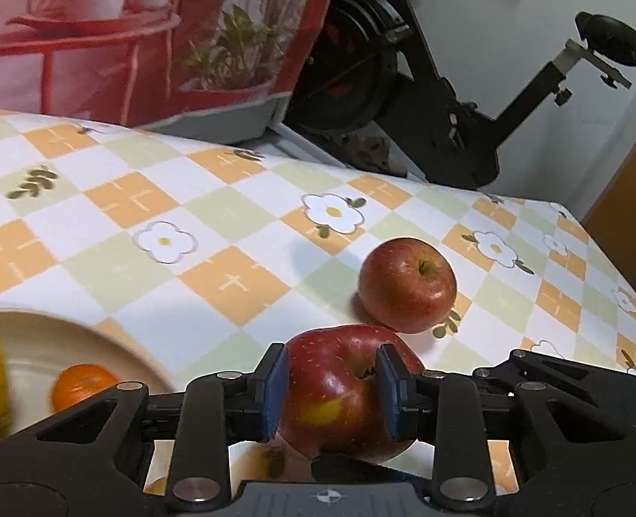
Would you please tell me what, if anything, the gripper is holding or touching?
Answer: The gripper has a red apple between its two fingers.
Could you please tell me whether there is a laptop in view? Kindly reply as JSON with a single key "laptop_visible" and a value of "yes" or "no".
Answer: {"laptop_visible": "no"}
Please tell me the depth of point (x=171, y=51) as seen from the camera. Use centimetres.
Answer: About 83.5 cm
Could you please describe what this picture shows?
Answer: A black gripper has a red apple between its fingers above a table with a checkered, flowered tablecloth, with another apple behind it, a plate of fruit to the left and an exercise bike in the background.
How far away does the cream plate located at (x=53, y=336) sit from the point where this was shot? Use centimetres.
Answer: About 19.7 cm
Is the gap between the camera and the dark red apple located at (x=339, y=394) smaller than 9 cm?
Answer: No
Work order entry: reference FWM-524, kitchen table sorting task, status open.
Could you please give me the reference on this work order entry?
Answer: FWM-524
